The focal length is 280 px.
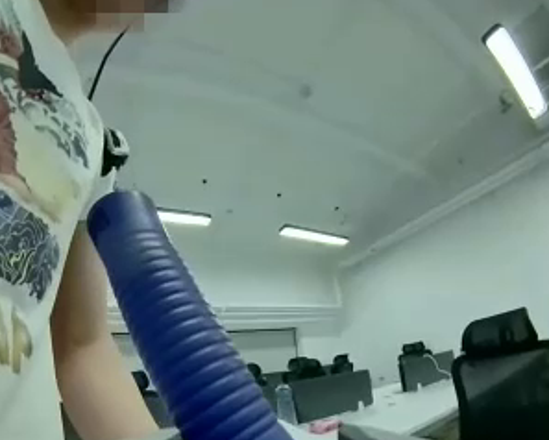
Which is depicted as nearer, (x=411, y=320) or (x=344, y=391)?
(x=344, y=391)

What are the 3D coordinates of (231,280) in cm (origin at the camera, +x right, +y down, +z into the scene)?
(-75.3, 104.4, 479.0)

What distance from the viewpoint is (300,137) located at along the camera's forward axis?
357.6 centimetres

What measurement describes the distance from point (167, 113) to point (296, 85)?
1.42m

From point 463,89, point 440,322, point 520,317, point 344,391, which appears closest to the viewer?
point 520,317

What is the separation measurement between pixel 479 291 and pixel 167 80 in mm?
4708

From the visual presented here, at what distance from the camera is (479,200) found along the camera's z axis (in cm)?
373.2

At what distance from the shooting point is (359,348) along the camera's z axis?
16.421ft

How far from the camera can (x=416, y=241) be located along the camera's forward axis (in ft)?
14.89

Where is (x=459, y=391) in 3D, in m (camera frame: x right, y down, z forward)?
(0.930, 0.787, 1.048)

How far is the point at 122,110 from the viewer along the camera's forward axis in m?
2.85

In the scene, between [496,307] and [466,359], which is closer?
[466,359]

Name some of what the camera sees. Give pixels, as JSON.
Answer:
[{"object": "blue grip", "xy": [207, 374]}]

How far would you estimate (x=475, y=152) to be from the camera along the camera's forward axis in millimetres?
3858

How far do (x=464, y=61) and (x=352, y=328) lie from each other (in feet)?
15.83

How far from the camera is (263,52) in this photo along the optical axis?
8.616ft

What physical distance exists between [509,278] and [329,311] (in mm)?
3368

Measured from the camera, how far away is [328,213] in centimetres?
504.6
